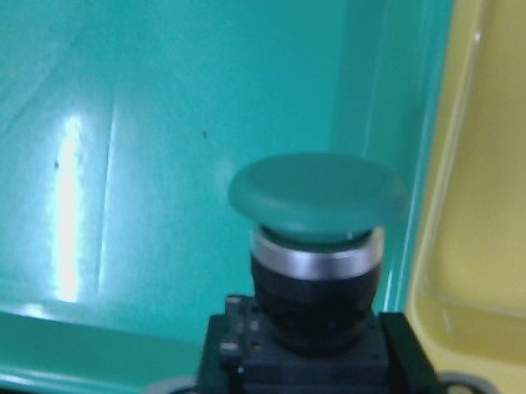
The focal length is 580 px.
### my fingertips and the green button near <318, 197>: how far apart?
5.3 cm.

